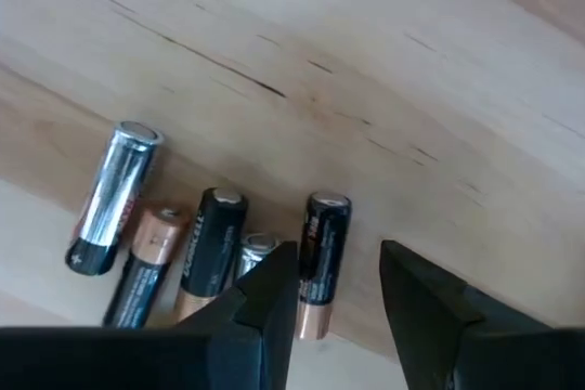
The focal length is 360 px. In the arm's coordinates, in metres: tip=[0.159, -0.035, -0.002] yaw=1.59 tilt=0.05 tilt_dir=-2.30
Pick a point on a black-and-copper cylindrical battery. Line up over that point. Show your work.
Black-and-copper cylindrical battery: at (328, 206)
Going straight down, the gripper lands at: (337, 259)
Offset right in the image ~ -0.003 m
Offset up in the image ~ 0.017 m
Image right, in the arm's axes = (cos(yaw), sin(yaw)) = (cos(1.59), sin(1.59)) = (-0.019, 1.000)
Image up, in the arm's axes = (-sin(yaw), cos(yaw)) = (-1.000, -0.019)
Move = offset right * image right + offset up * image up = -0.003 * (-0.019, 1.000) + 0.017 * (-1.000, -0.019) = (-0.017, -0.003) m
New position = tip + move = (0.159, -0.035) + (-0.017, -0.003) = (0.142, -0.038) m
Length of the move = sqrt((-0.017)**2 + (-0.003)**2) = 0.017 m
Lined up before moving (within 0.02 m)? 0.017 < 0.02, so yes
